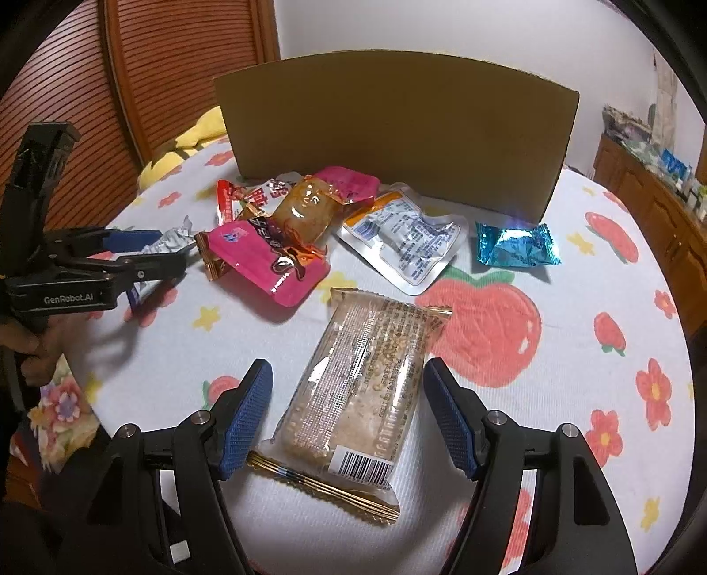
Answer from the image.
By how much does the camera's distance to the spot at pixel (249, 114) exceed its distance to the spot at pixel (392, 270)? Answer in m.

About 0.036 m

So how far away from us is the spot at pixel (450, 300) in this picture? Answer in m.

About 0.147 m

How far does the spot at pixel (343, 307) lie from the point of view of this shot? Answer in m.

About 0.124 m

